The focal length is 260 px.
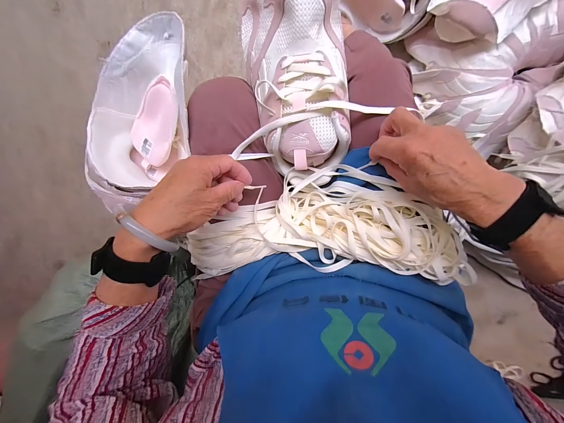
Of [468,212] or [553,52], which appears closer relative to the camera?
[468,212]

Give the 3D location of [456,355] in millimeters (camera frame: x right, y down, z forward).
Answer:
(157, 130, 234)

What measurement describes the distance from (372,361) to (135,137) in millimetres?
436

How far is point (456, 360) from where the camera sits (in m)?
0.23

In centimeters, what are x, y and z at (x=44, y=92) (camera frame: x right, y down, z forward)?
(-71.8, -35.8, 78.2)

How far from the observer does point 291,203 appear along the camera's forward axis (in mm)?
365

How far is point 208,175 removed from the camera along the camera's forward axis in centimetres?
25.8

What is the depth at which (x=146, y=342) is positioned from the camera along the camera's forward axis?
0.869ft

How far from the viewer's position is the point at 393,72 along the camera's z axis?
0.33m

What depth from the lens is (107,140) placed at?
15.21 inches

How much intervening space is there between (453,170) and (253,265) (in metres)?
0.25

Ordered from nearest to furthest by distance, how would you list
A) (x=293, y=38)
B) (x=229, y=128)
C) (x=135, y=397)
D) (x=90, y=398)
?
(x=90, y=398) < (x=135, y=397) < (x=293, y=38) < (x=229, y=128)

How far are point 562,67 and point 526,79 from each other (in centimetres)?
8.2

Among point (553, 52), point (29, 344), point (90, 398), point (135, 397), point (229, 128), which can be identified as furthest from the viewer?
point (553, 52)

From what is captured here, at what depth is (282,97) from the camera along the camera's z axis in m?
0.30

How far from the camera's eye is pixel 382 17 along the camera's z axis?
0.59 meters

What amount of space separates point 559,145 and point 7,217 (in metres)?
1.44

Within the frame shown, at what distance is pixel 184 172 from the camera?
24.6cm

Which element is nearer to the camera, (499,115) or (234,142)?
(234,142)

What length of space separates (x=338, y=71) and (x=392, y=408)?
33.1 centimetres

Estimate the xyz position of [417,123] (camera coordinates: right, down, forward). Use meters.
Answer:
(0.135, -0.087, 0.258)

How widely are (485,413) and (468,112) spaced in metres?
0.57
